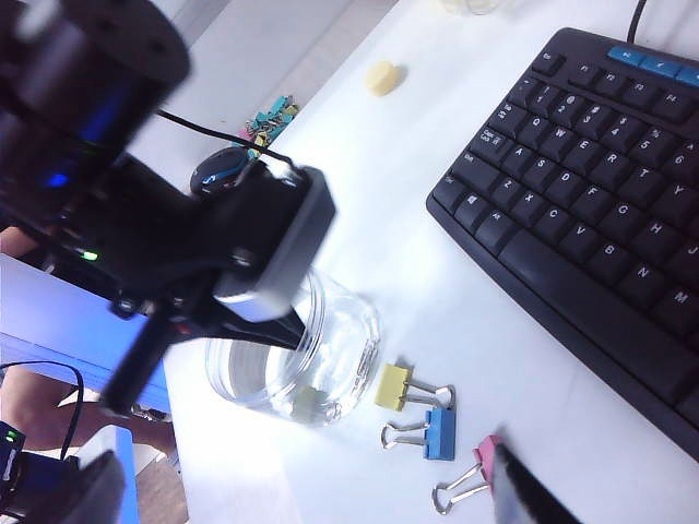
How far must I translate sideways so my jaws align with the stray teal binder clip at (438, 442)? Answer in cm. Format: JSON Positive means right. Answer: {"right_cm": 5.1}
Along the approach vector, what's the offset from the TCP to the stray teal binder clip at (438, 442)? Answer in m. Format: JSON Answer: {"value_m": 0.115}
